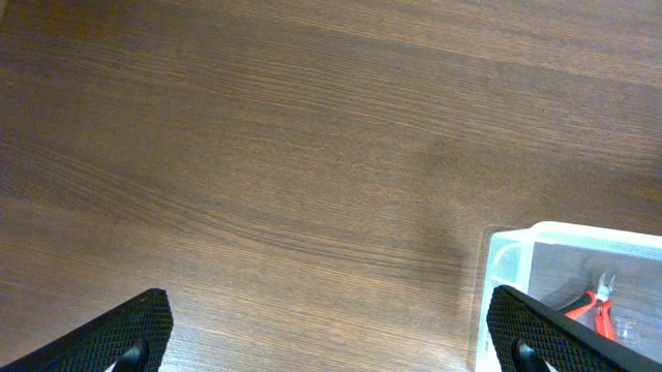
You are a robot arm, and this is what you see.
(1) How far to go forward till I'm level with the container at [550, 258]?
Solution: ~227 mm
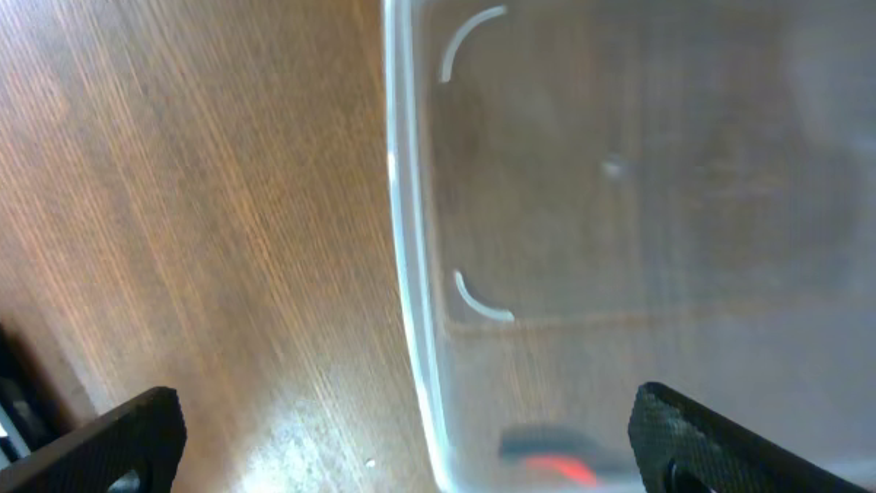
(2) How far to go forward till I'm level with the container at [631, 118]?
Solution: ~147 mm
